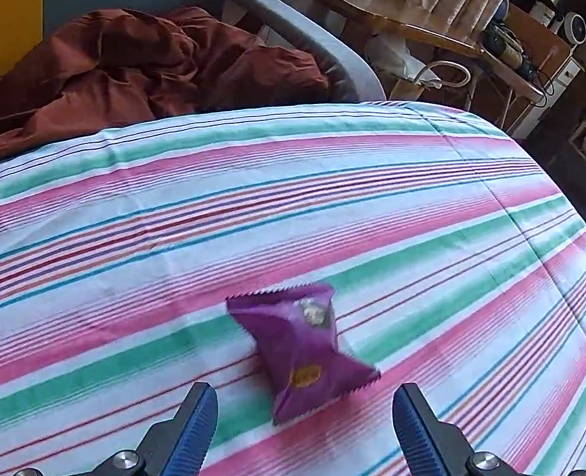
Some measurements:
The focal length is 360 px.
Prompt: I need to know which is nearer the camera, pixel <584, 281> or pixel <297, 203>.
Response: Pixel <297, 203>.

Prompt: Could you estimate how far the purple snack packet at <307, 352> is from the camera? No need to be exact. Say it as you would aloud.
Response: Fourteen centimetres.

Prompt: How far off is the dark red cloth at <124, 76> from whoever took this picture? No need to be exact. Say it as you would aloud.
Response: Thirty-four centimetres.

Prompt: If I'm looking through this camera, how far away is the striped tablecloth at <77, 294>? No need to be exact. Say it as you would aloud.
Response: Sixteen centimetres.

